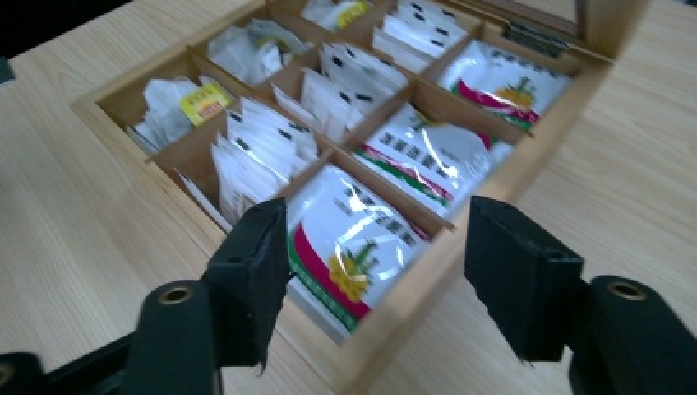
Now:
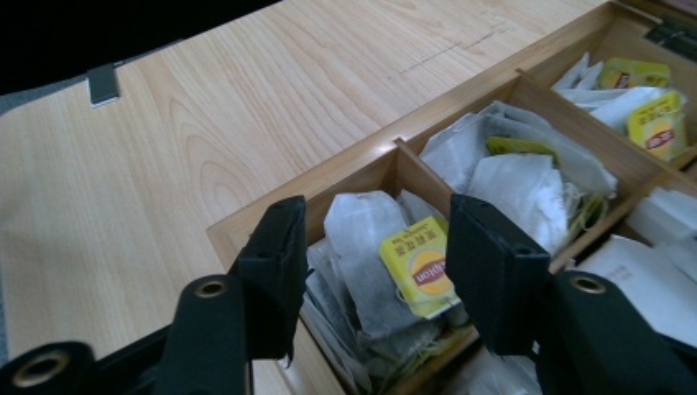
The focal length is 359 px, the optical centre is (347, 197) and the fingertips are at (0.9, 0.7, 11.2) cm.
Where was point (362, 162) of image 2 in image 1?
[164, 58]
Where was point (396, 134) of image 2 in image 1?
[188, 42]
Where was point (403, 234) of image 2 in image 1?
[193, 94]
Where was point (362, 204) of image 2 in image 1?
[171, 85]
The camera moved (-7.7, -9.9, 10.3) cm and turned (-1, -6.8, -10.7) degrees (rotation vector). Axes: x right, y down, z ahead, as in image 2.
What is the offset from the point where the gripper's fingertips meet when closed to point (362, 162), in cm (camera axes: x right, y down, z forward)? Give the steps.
Same point in image 1: (164, 58)
Lens distortion: small
Corrected for the turn = (164, 58) rotated by (1, 6.8, 10.7) degrees = (241, 31)
Parallax in y = 31 - 162 = -131 px
Pixels from centre = 31 - 197 = -166 px
Depth = (focal length * move down - pixels from centre * move ahead) / parallax = (359 * (-9.9) - (-166) * 10.3) / (-131) = (-3554.1 - (-1709.8)) / (-131) = -1844.3 / (-131) = 14.1 cm
Right of the camera = (x - centre x) * depth / focal length = (362 - 347) * 14.1 / 359 = 0.6 cm
Down from the camera = (y - centre y) * depth / focal length = (162 - 197) * 14.1 / 359 = -1.4 cm
Offset = (right, down, depth) - fingertips = (0.6, -1.4, 14.1) - (0.9, 0.7, 11.2) = (-0.3, -2.1, 2.9) cm
Between the fingers? no
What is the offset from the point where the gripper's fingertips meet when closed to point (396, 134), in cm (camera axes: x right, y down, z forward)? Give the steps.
Same point in image 1: (188, 42)
Lens distortion: small
Corrected for the turn = (188, 42) rotated by (1, 6.8, 10.7) degrees = (266, 19)
Parallax in x = 266 - 396 = -130 px
Pixels from centre = 266 - 347 = -81 px
Depth = (focal length * move right - pixels from centre * move ahead) / parallax = (359 * (-7.7) - (-81) * 10.3) / (-130) = (-2764.3 - (-834.3)) / (-130) = -1930 / (-130) = 14.8 cm
Right of the camera = (x - centre x) * depth / focal length = (396 - 347) * 14.8 / 359 = 2.0 cm
Down from the camera = (y - centre y) * depth / focal length = (134 - 197) * 14.8 / 359 = -2.6 cm
Offset = (right, down, depth) - fingertips = (2.0, -2.6, 14.8) - (0.9, 0.7, 11.2) = (1.1, -3.3, 3.6) cm
Between the fingers? no
